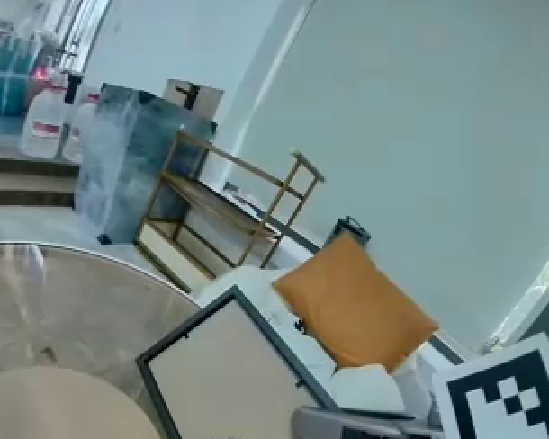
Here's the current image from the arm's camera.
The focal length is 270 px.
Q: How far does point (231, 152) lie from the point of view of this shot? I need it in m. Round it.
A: Approximately 1.8m.
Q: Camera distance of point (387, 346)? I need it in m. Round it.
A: Approximately 0.8m.
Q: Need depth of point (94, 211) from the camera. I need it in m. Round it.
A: Approximately 1.3m.
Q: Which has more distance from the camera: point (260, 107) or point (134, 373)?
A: Point (260, 107).
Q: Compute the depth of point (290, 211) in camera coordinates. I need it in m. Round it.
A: Approximately 1.7m.
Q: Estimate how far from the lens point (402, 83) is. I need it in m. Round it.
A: Approximately 1.4m.
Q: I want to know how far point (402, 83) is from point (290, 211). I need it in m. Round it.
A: Approximately 0.9m.
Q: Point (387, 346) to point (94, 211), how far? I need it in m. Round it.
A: Approximately 1.5m.
